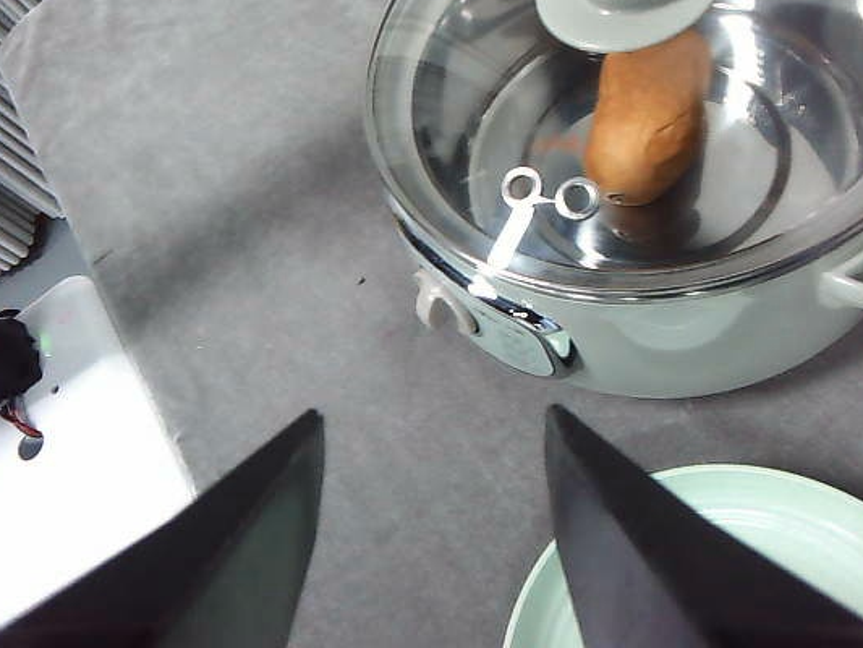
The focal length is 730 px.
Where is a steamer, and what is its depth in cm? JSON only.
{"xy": [612, 342], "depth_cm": 29.2}
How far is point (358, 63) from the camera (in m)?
0.548
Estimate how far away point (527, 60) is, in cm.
42.9
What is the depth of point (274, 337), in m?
0.463
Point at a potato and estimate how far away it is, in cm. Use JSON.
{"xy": [646, 114], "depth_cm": 33.1}
